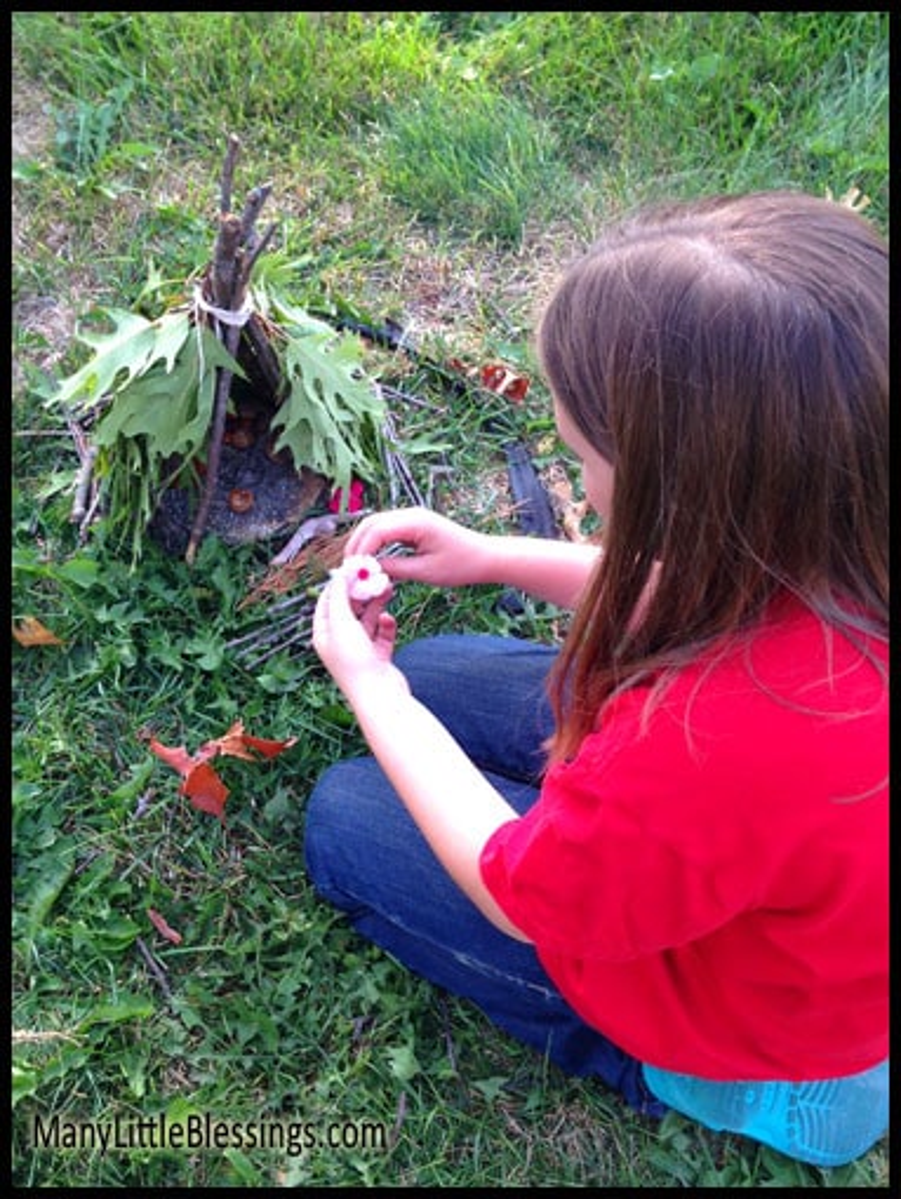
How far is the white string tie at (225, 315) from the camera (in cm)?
176.6
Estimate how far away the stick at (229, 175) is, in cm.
156.7
